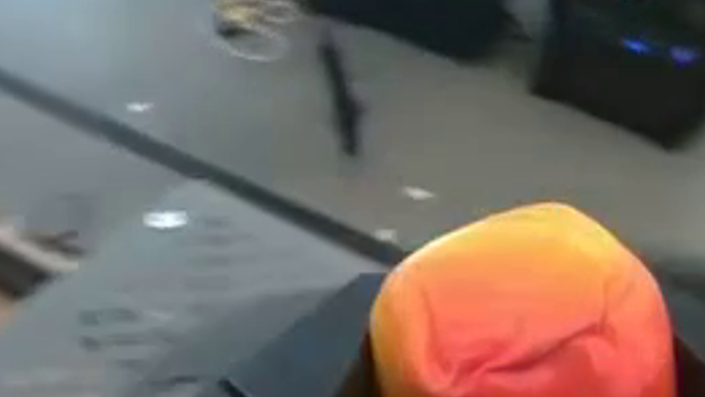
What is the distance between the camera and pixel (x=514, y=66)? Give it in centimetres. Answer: 258.4
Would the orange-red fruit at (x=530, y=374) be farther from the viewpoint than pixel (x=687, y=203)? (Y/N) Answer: N
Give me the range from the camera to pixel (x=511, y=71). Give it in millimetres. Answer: 2554
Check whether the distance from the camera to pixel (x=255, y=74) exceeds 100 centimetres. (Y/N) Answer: Y
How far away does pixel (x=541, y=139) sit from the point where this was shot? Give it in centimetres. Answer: 230.0
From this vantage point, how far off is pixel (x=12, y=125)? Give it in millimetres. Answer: 2130
